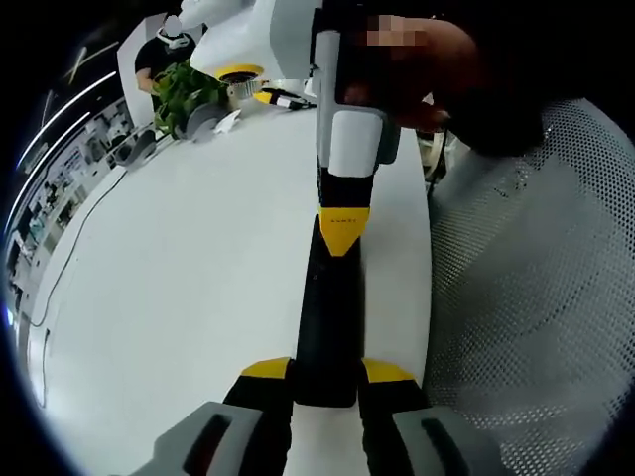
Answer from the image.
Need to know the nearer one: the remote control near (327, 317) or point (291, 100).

the remote control near (327, 317)

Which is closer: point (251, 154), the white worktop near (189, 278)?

the white worktop near (189, 278)

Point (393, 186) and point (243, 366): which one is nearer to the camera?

point (243, 366)

